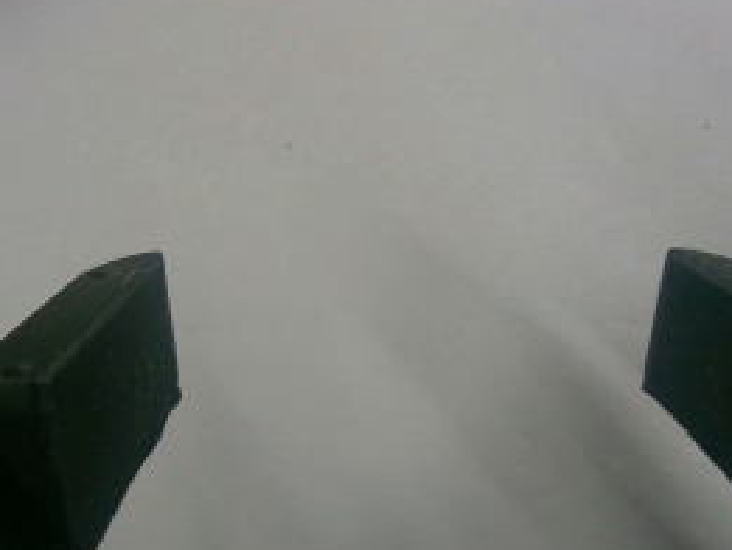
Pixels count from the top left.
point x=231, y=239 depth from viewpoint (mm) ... 176
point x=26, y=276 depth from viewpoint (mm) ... 197
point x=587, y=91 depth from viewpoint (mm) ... 161
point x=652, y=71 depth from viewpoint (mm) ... 157
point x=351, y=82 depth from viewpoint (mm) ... 187
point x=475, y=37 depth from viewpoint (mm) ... 180
